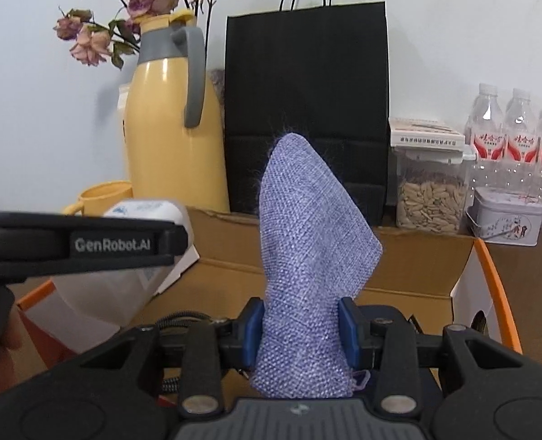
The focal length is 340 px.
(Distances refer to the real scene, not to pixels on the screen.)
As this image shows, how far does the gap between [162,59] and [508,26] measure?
0.543 metres

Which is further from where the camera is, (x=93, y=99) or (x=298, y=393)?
(x=93, y=99)

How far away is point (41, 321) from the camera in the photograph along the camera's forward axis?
0.198m

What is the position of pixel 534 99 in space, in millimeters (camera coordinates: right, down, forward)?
(438, -209, 412)

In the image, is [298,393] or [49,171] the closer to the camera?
[298,393]

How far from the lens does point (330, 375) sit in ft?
0.351

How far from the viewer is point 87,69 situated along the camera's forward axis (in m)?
0.731

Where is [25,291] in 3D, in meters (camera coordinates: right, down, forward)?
(-0.325, 0.091, 0.349)

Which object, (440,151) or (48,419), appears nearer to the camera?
(48,419)

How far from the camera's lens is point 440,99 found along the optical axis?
1.595 feet

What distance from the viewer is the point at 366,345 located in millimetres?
89

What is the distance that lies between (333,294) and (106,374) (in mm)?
92

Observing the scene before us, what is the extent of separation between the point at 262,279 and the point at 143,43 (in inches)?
13.68

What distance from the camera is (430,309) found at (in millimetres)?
287

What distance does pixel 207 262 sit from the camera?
395 millimetres

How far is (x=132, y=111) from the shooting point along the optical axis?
1.326ft

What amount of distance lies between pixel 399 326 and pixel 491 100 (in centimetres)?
50.9
